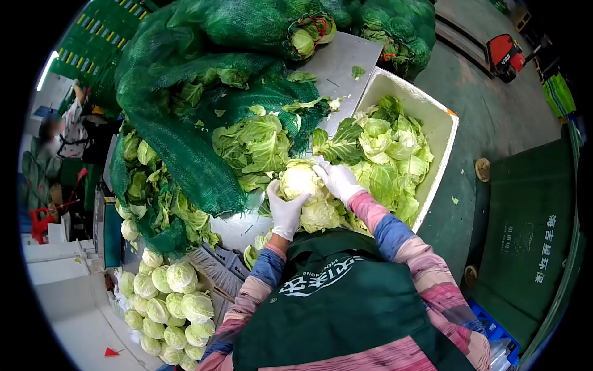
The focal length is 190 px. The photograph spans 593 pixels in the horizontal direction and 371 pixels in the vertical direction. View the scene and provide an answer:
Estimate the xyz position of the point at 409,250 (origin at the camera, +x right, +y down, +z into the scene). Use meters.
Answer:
(0.198, 0.116, 0.305)

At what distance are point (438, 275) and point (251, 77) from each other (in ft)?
2.626

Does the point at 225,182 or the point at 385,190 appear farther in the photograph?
the point at 385,190

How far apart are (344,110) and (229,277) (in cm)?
66.5

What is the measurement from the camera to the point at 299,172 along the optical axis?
1.559 ft

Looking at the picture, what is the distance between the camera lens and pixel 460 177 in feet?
3.846

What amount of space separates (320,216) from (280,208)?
0.538ft

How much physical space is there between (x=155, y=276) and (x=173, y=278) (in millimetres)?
140

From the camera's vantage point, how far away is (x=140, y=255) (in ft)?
2.247

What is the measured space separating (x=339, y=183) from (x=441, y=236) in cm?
128.1

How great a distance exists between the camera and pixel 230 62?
1.428 feet

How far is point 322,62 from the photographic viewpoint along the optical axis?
579mm

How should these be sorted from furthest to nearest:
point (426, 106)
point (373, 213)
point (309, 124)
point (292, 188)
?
1. point (426, 106)
2. point (309, 124)
3. point (292, 188)
4. point (373, 213)

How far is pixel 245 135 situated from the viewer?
0.533 metres

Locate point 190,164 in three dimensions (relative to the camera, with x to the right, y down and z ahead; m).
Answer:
(-0.333, -0.070, 0.477)

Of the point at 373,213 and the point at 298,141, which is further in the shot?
the point at 298,141

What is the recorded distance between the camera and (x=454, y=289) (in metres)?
0.188

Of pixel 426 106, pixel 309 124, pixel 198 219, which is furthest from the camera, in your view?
pixel 426 106

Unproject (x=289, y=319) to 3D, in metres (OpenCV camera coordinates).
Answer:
(-0.017, 0.157, 0.188)

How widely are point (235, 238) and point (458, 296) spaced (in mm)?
625

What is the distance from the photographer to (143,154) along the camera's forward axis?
57.2 cm

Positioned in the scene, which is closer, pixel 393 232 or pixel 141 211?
pixel 393 232

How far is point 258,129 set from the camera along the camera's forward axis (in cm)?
51.7
